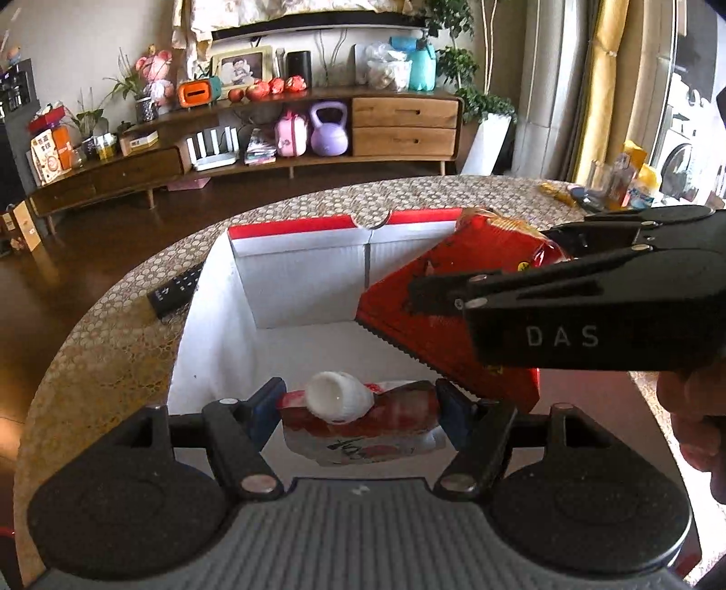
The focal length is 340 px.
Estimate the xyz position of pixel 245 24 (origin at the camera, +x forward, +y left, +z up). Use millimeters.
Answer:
(1159, 555, 1339)

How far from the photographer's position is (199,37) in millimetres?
1095

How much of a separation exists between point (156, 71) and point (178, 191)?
709mm

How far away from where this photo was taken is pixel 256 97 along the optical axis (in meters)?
1.282

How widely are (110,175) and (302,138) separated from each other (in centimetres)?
103.8

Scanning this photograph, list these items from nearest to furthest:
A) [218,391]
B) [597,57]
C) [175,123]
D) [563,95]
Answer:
1. [218,391]
2. [597,57]
3. [563,95]
4. [175,123]

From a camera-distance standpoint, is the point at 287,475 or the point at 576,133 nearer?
the point at 287,475

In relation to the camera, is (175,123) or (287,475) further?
(175,123)

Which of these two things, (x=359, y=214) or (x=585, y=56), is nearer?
(x=359, y=214)

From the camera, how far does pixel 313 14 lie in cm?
117.1

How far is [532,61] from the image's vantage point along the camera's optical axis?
1.200 metres

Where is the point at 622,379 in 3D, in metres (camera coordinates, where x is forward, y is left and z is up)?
(0.243, -0.245, -0.072)

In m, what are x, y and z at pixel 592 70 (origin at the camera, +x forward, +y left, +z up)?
(1.018, -1.076, 1.078)

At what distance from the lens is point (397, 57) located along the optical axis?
1.231 m

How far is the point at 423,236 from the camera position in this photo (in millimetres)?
253

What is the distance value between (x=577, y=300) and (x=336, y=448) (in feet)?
0.320

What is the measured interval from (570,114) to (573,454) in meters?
1.835

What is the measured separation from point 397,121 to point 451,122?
0.840ft

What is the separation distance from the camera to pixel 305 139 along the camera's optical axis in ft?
4.720

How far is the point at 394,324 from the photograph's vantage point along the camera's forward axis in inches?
6.26

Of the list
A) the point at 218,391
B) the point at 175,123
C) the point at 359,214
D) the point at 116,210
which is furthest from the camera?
the point at 116,210

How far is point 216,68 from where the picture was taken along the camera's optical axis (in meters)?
1.339

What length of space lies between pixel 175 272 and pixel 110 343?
0.395 feet
